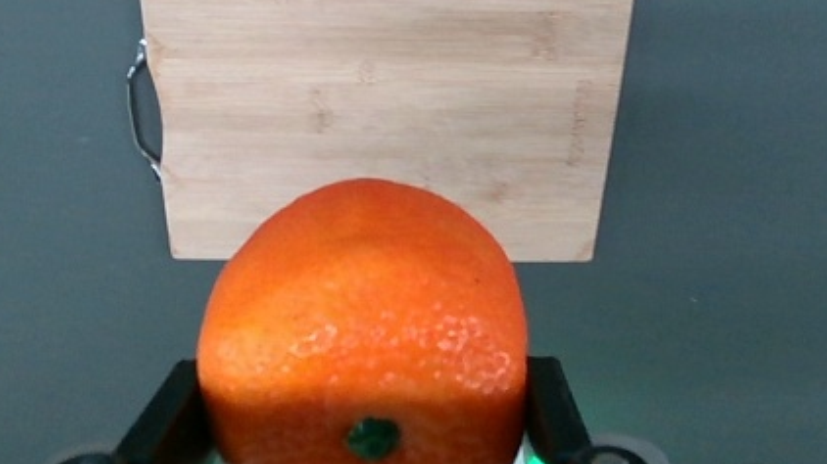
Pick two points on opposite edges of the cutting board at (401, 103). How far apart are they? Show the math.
True size ≈ 32.5 cm
Opposite edges: (159, 101), (616, 106)
Size in the image = √((616 − 159)² + (106 − 101)²) = 457 px
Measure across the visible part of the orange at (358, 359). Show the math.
True size ≈ 6.1 cm
Opposite edges: (196, 359), (524, 359)
Size in the image = 524 − 196 = 328 px
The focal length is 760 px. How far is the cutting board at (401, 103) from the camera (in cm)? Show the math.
Depth = focal length × true size ÷ size in the image = 760 × 32.5 ÷ 457 = 54.0 cm
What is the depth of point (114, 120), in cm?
54.8
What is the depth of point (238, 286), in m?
0.140
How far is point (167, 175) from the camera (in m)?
0.558
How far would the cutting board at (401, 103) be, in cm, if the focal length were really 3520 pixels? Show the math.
Depth = focal length × true size ÷ size in the image = 3520 × 32.5 ÷ 457 = 250.3 cm
